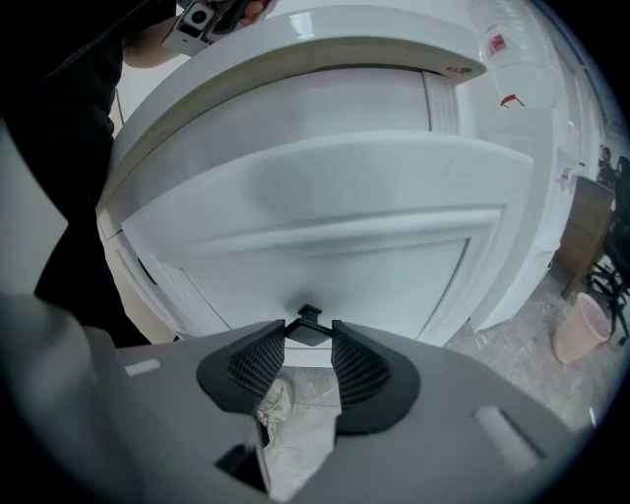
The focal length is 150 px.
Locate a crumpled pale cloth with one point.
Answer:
(281, 404)

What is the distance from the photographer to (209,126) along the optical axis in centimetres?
10.4

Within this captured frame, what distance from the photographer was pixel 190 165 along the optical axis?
12.7cm

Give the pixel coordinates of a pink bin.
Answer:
(580, 330)
